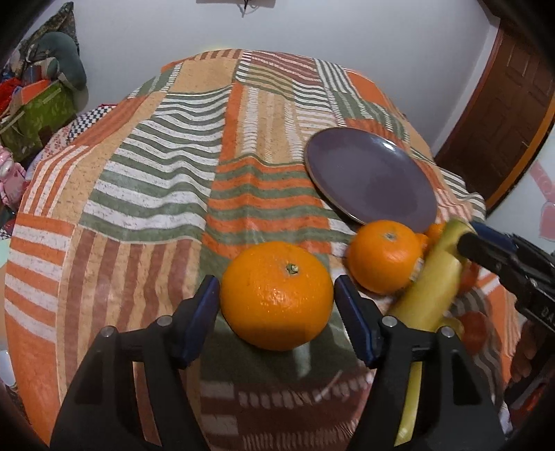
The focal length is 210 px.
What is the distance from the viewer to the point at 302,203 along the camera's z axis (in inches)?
7.91

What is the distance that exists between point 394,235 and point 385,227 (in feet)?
0.035

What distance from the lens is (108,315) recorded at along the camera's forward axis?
107 millimetres

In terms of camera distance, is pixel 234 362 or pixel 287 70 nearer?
pixel 234 362

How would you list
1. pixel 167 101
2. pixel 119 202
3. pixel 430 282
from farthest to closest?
pixel 167 101 → pixel 119 202 → pixel 430 282

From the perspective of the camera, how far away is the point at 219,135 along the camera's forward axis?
9.84 inches

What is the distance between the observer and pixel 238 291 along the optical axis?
0.334ft

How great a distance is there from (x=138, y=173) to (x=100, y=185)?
0.042m

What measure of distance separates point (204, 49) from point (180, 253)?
4.052 ft

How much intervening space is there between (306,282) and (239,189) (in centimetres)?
12.6

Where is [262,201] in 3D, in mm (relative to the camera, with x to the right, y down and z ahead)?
(-15, -21, 197)

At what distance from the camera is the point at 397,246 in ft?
0.459

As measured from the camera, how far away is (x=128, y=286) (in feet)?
0.412

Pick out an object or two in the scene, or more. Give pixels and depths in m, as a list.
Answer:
- large orange (276, 295): 0.098 m
- striped patchwork cover (156, 180): 0.180 m

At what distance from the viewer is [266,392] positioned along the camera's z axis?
9.5 centimetres

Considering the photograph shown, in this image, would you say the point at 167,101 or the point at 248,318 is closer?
the point at 248,318

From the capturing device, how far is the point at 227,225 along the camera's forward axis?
17.9 cm

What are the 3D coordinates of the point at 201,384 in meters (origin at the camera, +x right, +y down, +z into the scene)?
(-0.044, 0.091, 0.090)
